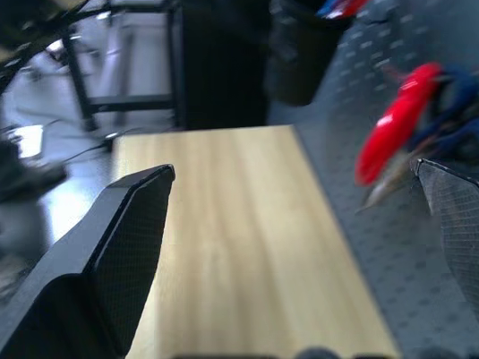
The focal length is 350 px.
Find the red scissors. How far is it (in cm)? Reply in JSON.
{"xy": [395, 128], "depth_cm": 20.2}
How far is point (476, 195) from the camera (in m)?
0.078
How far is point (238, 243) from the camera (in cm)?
43.0
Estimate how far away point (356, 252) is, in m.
0.418
